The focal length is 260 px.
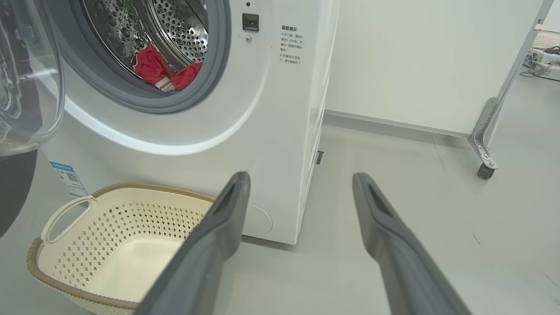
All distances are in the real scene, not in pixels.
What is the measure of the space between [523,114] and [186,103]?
1639 millimetres

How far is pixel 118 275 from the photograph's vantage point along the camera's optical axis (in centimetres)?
49.9

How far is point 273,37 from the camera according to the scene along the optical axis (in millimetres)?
318

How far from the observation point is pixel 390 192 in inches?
28.95

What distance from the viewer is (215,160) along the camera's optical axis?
453 millimetres

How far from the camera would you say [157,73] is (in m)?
0.473

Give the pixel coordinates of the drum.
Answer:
[172, 22]

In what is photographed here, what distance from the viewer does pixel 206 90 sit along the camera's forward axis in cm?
39.6

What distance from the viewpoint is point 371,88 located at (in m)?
0.901

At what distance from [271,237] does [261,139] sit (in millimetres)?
234

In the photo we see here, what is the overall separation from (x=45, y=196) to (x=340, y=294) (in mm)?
726

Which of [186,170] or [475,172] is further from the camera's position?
[475,172]

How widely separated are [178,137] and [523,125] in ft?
4.895

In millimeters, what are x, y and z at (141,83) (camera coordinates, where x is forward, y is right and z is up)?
(482, -249, 134)

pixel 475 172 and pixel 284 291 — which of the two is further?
pixel 475 172

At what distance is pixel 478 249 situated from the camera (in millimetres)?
591

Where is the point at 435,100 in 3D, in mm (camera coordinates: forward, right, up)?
(869, 526, 191)
